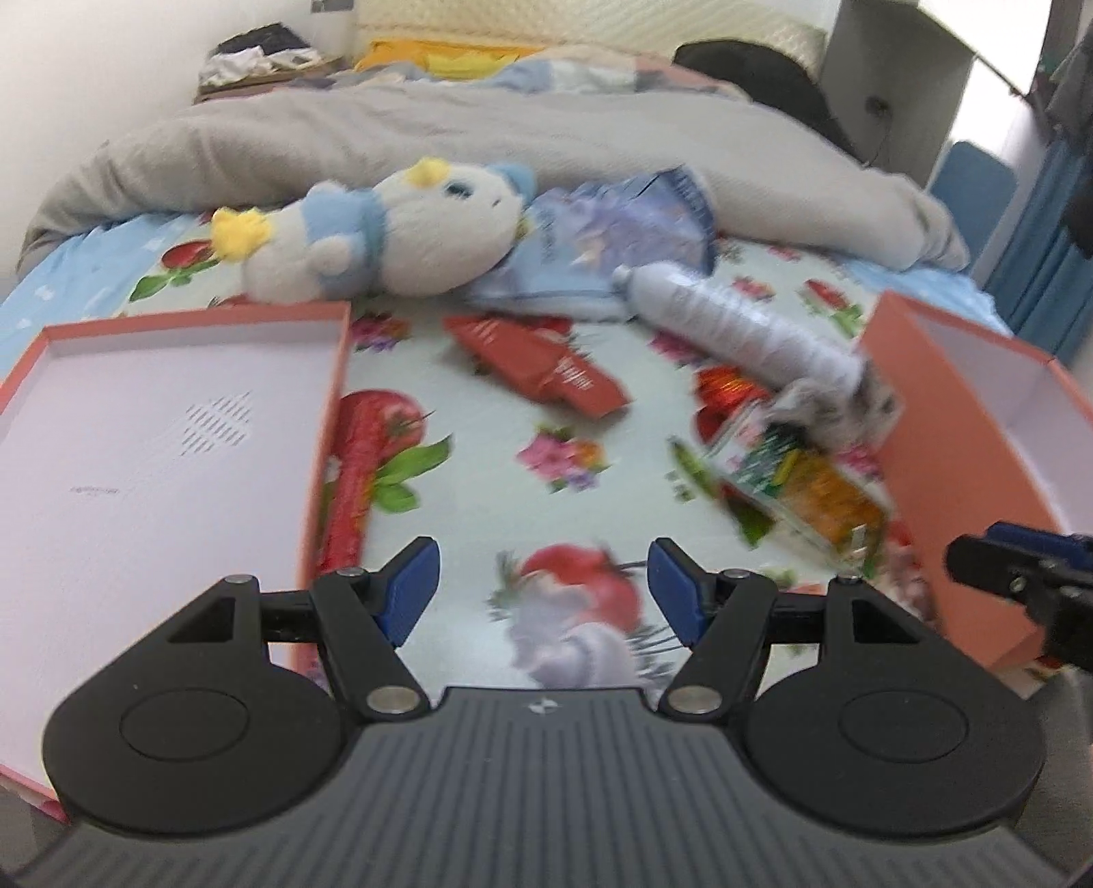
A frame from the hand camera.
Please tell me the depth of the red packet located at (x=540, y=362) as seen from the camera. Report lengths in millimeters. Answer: 358 millimeters
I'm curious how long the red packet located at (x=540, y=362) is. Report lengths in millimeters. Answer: 139 millimeters
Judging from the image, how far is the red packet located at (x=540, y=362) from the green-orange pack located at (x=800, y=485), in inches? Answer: 7.9 inches
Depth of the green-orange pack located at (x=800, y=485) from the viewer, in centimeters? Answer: 31.5 centimeters
